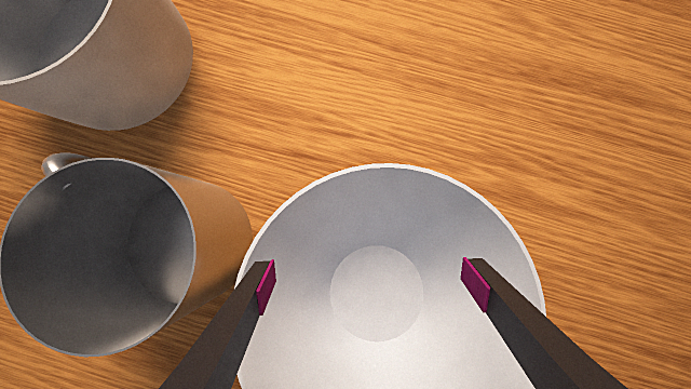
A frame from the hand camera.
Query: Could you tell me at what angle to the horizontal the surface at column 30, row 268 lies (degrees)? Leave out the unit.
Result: 90
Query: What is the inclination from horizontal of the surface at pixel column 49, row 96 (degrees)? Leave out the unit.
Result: 90
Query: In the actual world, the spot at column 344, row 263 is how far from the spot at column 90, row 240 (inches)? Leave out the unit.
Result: 6.7
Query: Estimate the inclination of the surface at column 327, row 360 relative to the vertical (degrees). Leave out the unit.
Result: 42
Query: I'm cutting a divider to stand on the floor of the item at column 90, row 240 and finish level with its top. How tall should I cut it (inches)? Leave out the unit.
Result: 3.1
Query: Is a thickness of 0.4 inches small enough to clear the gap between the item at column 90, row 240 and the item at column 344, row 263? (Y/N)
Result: Y
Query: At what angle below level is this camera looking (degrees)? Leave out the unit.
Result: 85
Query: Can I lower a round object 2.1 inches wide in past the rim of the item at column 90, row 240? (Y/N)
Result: Y
